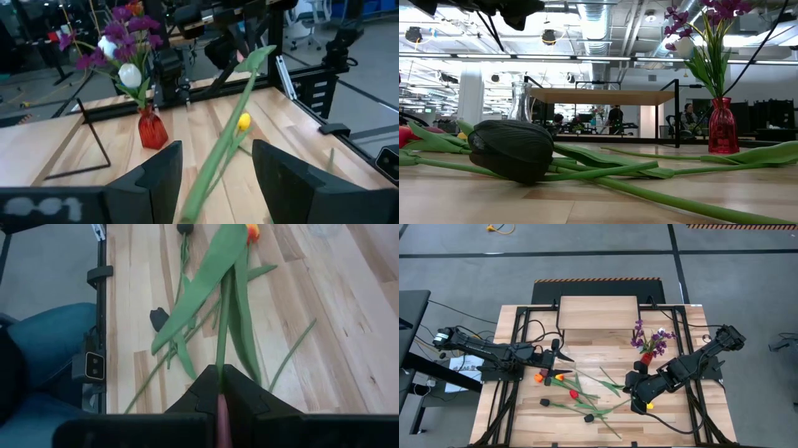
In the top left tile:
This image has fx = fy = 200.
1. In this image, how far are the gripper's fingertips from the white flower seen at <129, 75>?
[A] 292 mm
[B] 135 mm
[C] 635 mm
[A]
